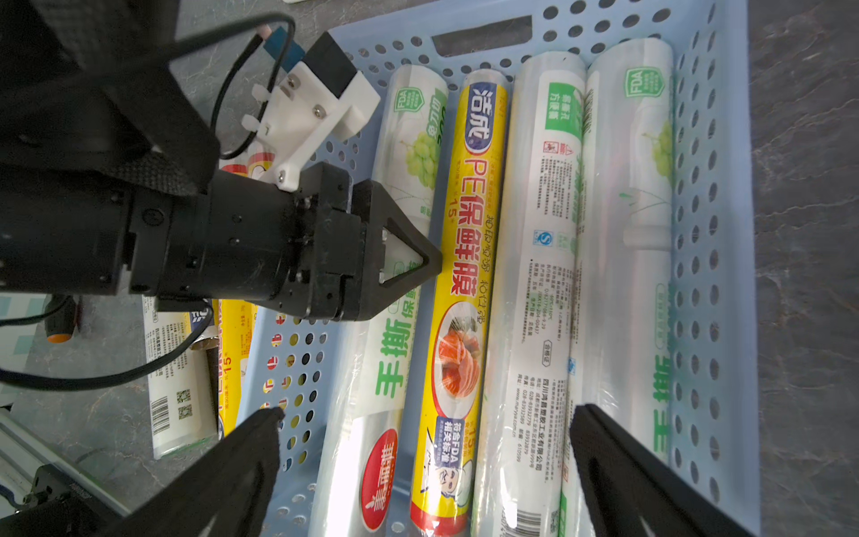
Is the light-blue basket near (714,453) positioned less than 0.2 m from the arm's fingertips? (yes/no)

yes

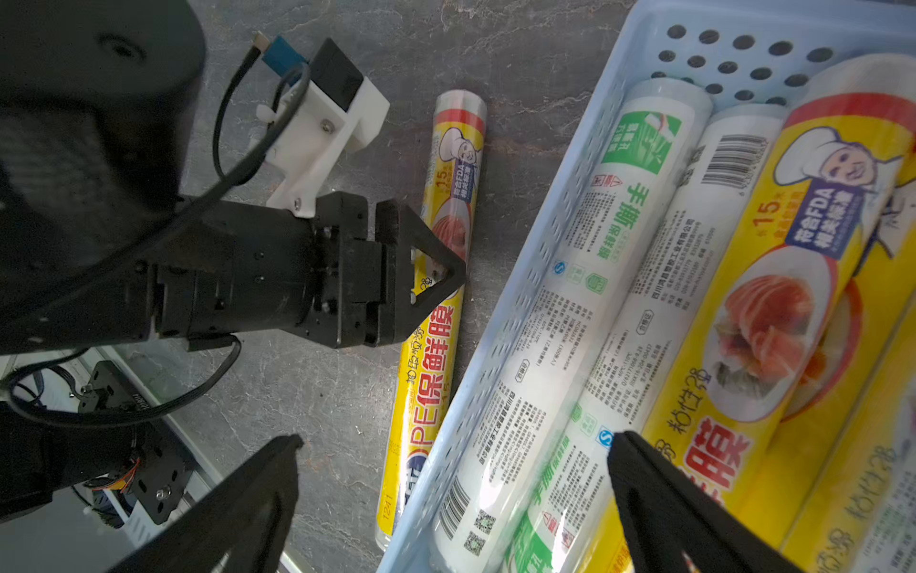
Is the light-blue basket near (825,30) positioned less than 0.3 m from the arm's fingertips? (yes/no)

yes

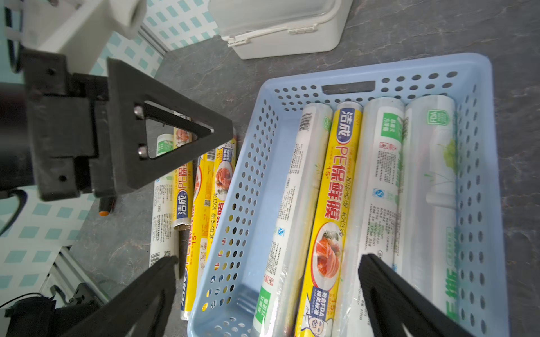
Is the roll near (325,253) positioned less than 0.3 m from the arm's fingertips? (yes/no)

yes

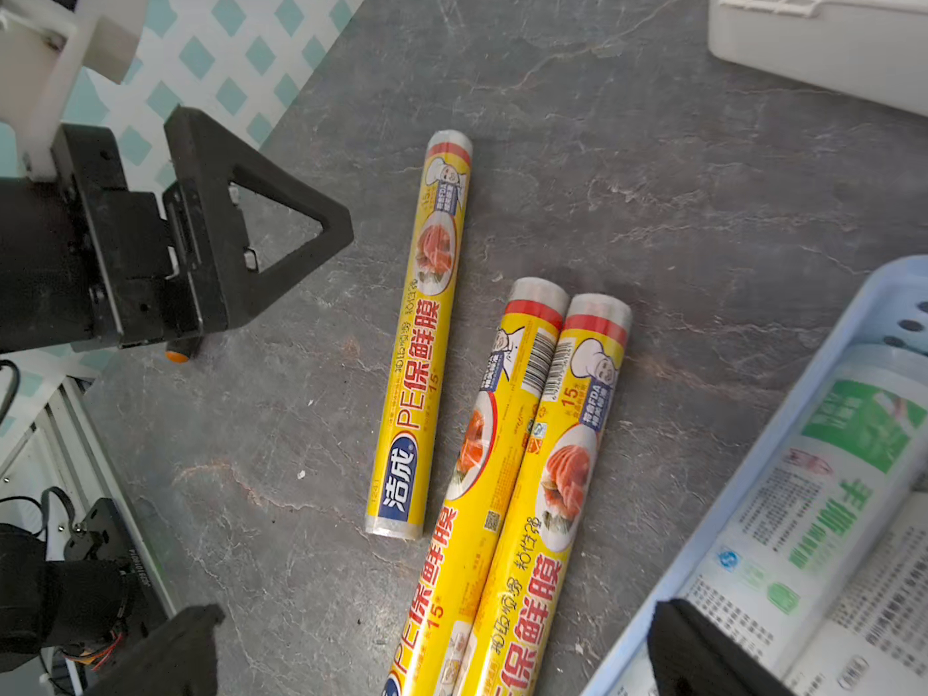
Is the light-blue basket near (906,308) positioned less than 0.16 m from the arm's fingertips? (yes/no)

no

